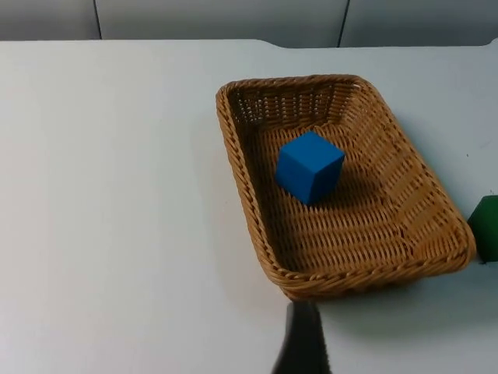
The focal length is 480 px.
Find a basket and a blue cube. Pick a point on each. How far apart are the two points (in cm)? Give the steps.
Basket: at (390, 227), depth ≈ 51.2 cm
Blue cube: at (310, 161), depth ≈ 49.6 cm
Gap in the image plane ≈ 11.2 cm
Depth gap = 51.2 - 49.6 = 1.6 cm
Total distance = sqrt(gap in the image plane^2 + depth gap^2) = sqrt(11.2^2 + 1.6^2) = 11.3 cm
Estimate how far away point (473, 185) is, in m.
0.58
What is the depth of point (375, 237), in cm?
50.2
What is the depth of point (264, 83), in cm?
58.6
